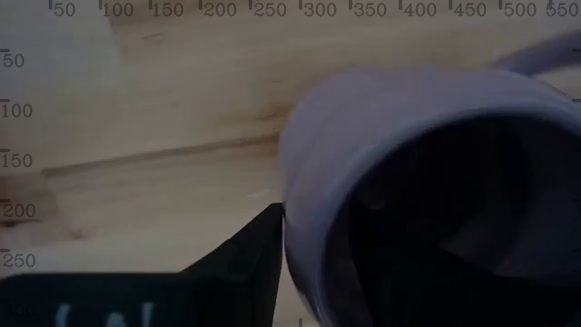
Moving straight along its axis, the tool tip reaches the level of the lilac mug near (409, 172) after 2.0 inches.
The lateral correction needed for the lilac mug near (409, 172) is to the right.
